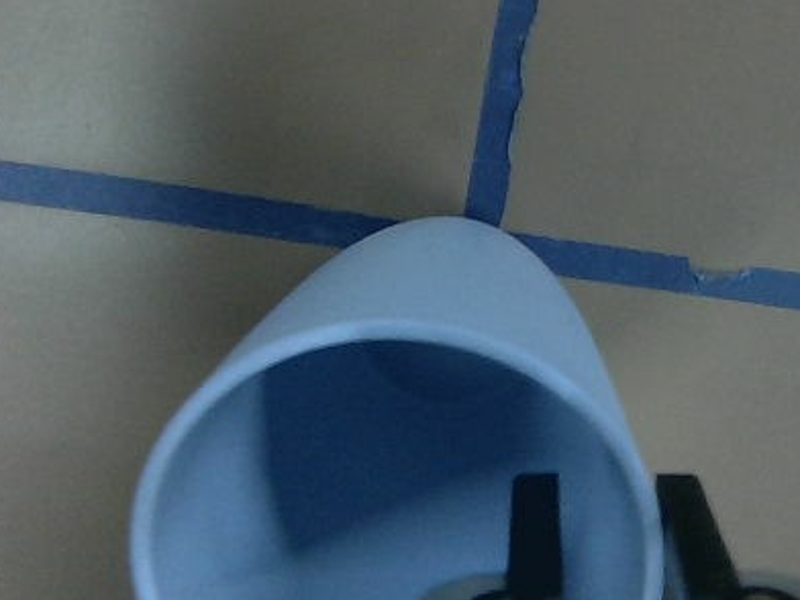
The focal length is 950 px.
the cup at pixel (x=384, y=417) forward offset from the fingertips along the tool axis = 7.2 centimetres.
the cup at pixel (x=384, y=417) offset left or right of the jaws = Left by 4.9 centimetres.
